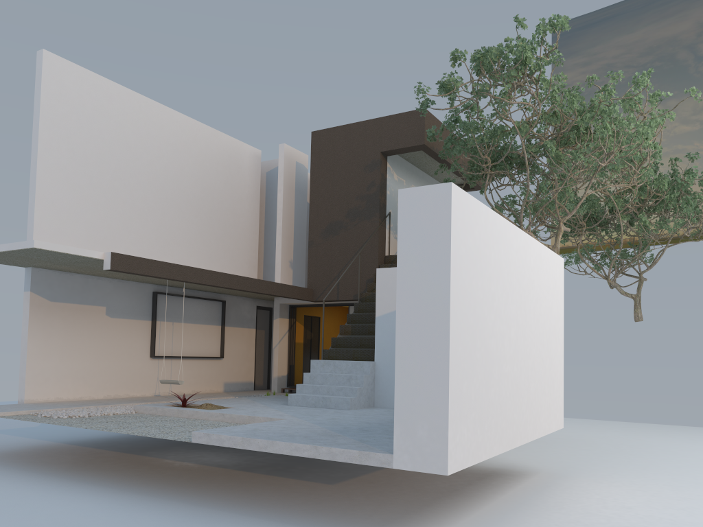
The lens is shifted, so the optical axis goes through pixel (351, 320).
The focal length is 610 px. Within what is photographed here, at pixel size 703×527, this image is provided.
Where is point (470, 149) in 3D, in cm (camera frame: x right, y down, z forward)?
(203, -291, 1031)

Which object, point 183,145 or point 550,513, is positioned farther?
point 183,145

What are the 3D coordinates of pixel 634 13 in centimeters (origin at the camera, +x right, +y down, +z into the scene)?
(990, -1077, 2123)

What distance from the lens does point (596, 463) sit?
9.33 meters

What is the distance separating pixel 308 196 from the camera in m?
16.4

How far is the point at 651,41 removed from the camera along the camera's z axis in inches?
817

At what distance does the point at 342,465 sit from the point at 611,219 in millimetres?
11373

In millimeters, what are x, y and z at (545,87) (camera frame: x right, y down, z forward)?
(2980, -3586, 9312)

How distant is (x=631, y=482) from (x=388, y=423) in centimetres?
337

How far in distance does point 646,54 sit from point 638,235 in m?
9.46

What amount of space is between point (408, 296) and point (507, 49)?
5000mm

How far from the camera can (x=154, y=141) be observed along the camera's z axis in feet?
39.1

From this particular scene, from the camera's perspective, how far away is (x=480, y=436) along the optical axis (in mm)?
5451

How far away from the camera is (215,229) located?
13.3 m

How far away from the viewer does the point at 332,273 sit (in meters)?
12.9

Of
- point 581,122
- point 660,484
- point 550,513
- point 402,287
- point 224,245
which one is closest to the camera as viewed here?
point 402,287

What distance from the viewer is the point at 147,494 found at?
21.8 feet

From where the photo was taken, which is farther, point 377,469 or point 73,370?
point 73,370

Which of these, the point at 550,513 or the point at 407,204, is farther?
the point at 550,513

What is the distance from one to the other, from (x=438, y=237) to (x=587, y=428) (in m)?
10.9

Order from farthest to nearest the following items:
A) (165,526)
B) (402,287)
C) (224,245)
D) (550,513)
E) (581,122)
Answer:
1. (224,245)
2. (581,122)
3. (550,513)
4. (165,526)
5. (402,287)

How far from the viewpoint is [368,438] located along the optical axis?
6.04m

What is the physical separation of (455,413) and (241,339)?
972cm
